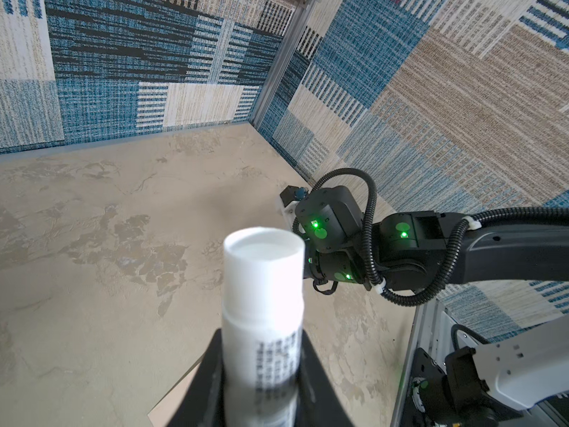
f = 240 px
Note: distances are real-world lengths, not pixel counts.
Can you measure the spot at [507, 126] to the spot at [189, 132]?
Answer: ~71.1 centimetres.
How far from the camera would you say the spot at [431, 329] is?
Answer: ~63.8 centimetres.
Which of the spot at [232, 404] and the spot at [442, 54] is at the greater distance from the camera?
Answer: The spot at [442, 54].
